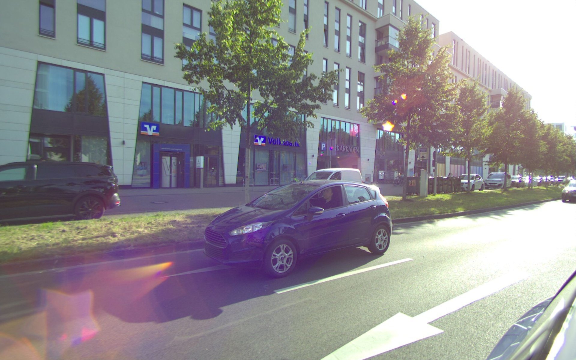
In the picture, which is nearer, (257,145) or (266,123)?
(266,123)

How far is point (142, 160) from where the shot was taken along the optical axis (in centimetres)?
2016

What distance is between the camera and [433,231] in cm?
855

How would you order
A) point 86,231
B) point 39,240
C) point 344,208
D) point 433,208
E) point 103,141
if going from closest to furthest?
point 344,208, point 39,240, point 86,231, point 433,208, point 103,141

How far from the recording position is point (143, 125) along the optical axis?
779 inches

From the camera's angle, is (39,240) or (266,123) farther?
(266,123)

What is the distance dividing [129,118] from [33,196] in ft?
42.0

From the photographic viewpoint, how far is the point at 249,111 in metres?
9.42

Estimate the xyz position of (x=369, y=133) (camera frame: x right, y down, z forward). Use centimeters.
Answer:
(1039, -511, 3621)

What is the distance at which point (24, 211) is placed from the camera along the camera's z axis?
746cm

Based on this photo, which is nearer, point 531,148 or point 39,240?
point 39,240

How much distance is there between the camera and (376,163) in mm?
37479

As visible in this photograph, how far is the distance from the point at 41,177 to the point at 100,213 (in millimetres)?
2289

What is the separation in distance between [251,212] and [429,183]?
20169 mm

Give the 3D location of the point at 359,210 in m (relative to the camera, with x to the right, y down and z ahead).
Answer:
(1.41, 0.62, 5.59)

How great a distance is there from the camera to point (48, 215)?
312 inches

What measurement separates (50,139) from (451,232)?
2174 cm

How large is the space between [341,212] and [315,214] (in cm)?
55

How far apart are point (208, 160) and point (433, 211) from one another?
20.1 m

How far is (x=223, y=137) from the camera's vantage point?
2359 cm

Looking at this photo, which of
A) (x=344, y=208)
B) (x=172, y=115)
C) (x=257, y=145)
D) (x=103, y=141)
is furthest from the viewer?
(x=257, y=145)

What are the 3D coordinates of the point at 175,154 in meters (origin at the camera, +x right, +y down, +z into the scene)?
(-7.75, -1.48, 21.35)

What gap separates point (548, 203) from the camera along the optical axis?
17900mm
